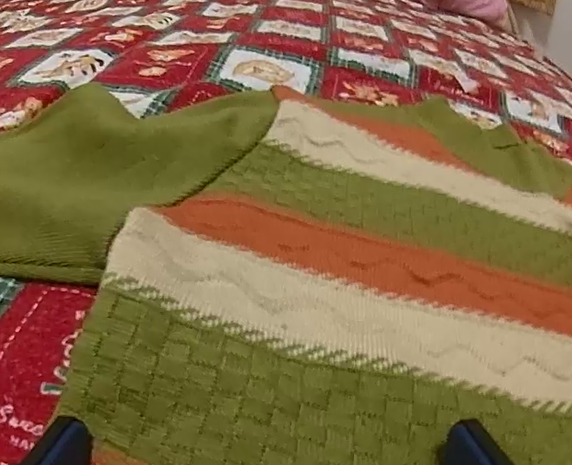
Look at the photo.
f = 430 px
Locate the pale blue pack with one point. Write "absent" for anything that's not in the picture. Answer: absent
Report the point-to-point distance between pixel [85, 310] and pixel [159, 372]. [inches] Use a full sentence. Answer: Measured in 3D, the distance from pixel [85, 310] to pixel [159, 372] is 1.9 in.
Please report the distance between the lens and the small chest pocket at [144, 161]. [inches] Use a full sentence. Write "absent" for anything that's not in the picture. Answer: absent
